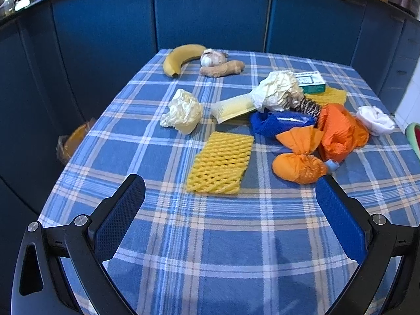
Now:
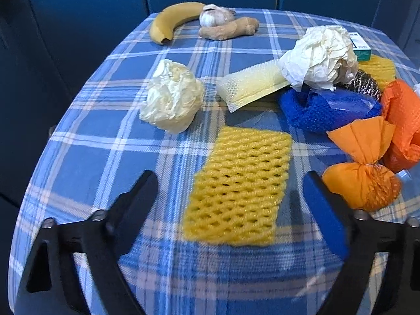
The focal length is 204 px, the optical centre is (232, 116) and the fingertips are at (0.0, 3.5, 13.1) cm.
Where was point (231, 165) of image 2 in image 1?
[216, 151]
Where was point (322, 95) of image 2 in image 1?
[274, 114]
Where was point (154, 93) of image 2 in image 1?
[174, 108]
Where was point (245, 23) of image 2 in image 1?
[234, 65]
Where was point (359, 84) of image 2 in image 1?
[305, 108]
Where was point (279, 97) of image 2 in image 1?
[250, 116]
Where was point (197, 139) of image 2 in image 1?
[197, 139]
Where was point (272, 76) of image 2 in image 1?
[246, 103]
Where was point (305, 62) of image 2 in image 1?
[263, 94]
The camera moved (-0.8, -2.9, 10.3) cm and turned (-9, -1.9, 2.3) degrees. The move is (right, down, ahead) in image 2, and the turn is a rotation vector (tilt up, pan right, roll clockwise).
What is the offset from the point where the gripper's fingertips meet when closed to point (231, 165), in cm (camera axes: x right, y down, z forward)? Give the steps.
Same point in image 1: (216, 151)
Lens distortion: small
Corrected for the turn = (216, 151) rotated by (9, 1.9, -2.3) degrees = (224, 119)
Parallax in y = 119 - 165 = -46 px
Pixels from centre = 119 - 116 = 3 px
Depth = (focal length · move down - pixels from centre · move ahead) / parallax = (204 · (-2.9) - 3 · 10.3) / (-46) = (-591.6 - 30.9) / (-46) = -622.5 / (-46) = 13.5 cm
Right of the camera = (x - centre x) · depth / focal length = (231 - 232) · 13.5 / 204 = -0.1 cm
Down from the camera = (y - centre y) · depth / focal length = (165 - 116) · 13.5 / 204 = 3.2 cm
From the fingertips = (right, down, depth) - fingertips = (-0.1, 3.2, 13.5) - (0.0, 3.5, 13.1) = (-0.1, -0.3, 0.4) cm
Between the fingers? yes
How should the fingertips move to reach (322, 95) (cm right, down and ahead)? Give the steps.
Same point in image 1: (274, 114)
Lens distortion: too large to triangulate
Estimated depth ≈ 14.2 cm
Right of the camera ≈ 6.8 cm
Down from the camera ≈ -1.6 cm
From the fingertips = (right, down, depth) - fingertips = (6.8, -1.6, 14.2) - (0.0, 3.5, 13.1) = (6.8, -5.1, 1.1) cm
Between the fingers? no
